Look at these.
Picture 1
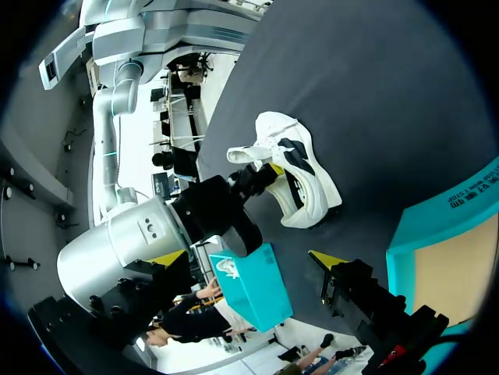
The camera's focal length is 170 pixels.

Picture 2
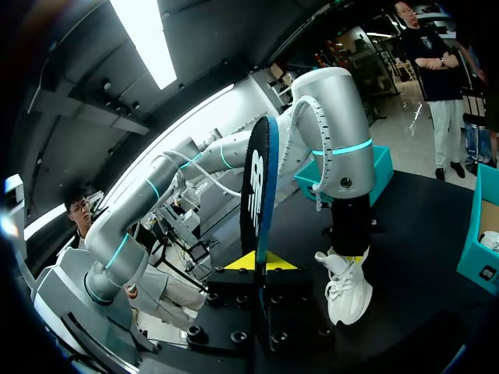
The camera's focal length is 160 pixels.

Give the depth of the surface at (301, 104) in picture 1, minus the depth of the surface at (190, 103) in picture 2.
-359.8cm
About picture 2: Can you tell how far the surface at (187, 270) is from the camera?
182.5cm
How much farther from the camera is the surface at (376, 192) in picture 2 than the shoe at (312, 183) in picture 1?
24.4cm
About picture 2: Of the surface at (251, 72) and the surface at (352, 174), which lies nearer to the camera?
the surface at (352, 174)
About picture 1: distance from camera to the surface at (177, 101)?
355.6cm
